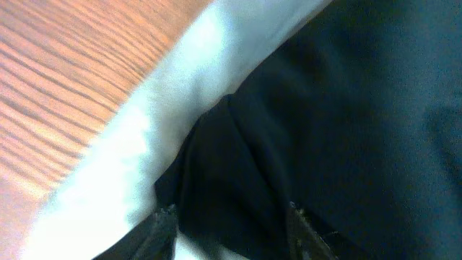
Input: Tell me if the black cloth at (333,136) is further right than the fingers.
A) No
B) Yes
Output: B
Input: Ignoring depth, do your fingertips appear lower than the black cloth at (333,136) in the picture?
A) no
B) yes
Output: B
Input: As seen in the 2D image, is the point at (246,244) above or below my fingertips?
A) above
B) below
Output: B
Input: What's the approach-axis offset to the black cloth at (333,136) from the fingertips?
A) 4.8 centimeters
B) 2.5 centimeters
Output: A
